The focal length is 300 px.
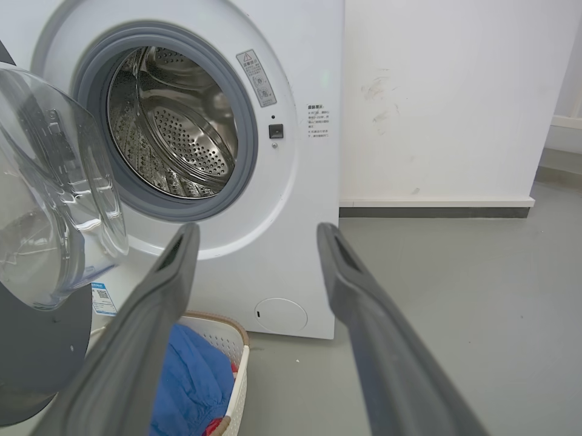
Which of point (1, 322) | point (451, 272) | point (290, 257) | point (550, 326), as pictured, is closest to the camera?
point (1, 322)

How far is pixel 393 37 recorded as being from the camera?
881 mm

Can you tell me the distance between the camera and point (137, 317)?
0.228ft

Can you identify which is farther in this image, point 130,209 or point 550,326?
point 550,326

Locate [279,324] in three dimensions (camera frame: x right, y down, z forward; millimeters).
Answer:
(-28, 231, 658)

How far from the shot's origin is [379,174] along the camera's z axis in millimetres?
1081

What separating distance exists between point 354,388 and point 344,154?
0.721 meters

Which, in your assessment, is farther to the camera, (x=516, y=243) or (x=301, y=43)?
(x=516, y=243)

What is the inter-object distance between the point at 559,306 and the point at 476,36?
2.383ft

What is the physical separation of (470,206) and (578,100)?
73.9cm

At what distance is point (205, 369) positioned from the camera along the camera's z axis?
50.6cm

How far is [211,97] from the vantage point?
803 millimetres

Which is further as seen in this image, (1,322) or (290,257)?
(290,257)

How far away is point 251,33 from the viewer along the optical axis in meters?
0.397

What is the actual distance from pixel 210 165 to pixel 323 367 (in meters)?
0.627

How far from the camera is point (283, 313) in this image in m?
0.640

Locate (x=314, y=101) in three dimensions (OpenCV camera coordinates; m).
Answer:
(0.031, -0.162, 0.420)

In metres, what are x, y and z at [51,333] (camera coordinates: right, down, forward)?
(-0.225, 0.110, 0.254)

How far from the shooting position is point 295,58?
15.57 inches

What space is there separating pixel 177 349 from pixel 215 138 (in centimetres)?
58.0

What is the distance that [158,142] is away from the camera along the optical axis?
88.2 cm

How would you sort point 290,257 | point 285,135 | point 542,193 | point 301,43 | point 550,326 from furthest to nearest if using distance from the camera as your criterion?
point 542,193, point 550,326, point 290,257, point 285,135, point 301,43

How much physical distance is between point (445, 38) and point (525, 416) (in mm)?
903
